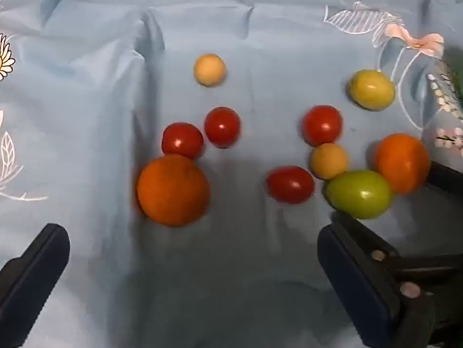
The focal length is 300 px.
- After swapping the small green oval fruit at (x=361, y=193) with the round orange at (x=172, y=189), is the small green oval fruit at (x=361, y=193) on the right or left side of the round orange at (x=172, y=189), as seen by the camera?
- left
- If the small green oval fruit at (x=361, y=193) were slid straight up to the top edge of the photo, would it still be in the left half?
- no
